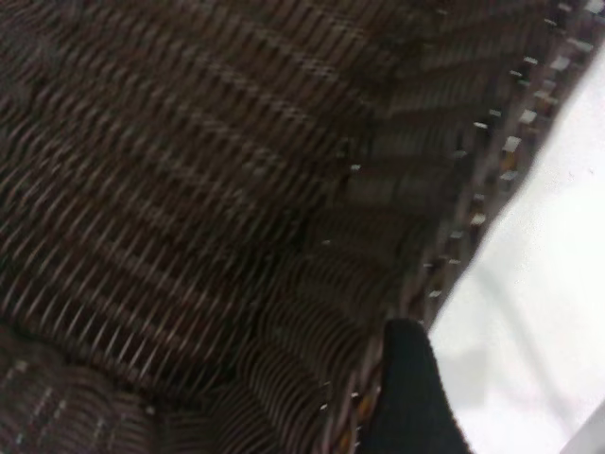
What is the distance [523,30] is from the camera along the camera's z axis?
185 mm

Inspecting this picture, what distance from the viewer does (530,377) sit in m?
0.299

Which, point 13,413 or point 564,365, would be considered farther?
point 564,365

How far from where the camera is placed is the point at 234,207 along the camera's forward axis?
0.833 feet

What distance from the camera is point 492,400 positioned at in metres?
0.296

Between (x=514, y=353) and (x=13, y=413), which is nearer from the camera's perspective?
(x=13, y=413)

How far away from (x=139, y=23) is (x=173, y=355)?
0.144 metres

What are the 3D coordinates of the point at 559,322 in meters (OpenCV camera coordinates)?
(0.129, 0.045, 0.300)

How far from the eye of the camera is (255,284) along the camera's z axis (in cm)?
25.5

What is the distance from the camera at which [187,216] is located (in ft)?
0.825

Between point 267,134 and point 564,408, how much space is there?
20.6cm

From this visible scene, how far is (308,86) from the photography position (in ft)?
0.847

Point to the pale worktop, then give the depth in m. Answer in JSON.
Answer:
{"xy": [539, 312], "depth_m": 0.299}

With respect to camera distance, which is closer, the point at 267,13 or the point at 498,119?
the point at 498,119

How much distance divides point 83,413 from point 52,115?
0.123 meters

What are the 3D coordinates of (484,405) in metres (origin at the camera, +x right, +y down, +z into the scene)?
(0.089, 0.087, 0.296)

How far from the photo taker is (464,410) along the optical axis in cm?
29.4

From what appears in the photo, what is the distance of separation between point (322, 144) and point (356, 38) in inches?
1.97
